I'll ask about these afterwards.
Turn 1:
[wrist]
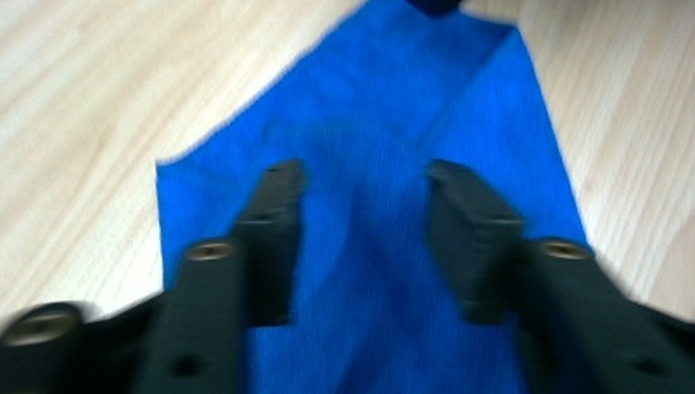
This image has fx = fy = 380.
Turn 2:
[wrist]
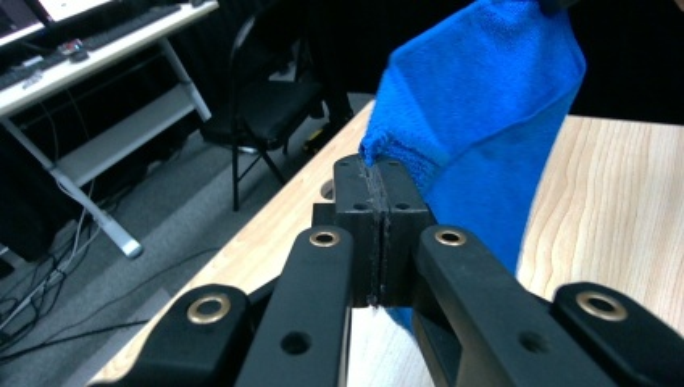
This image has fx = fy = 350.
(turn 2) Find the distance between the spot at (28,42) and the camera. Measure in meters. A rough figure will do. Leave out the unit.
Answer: 1.38
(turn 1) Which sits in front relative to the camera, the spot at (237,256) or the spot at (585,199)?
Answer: spot at (237,256)
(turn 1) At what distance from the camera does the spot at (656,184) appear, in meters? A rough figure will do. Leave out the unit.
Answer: 0.15
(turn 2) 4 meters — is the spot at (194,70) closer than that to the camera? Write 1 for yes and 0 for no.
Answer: 1
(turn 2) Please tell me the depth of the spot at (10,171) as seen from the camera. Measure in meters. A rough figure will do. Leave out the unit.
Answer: 1.59
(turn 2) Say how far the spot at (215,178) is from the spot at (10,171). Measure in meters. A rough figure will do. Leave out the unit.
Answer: 0.89
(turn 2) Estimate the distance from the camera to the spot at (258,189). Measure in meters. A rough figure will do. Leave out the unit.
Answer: 1.69
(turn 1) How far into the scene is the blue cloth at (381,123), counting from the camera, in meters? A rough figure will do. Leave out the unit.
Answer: 0.16
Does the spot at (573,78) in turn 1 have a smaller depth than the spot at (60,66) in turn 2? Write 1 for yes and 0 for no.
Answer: 1
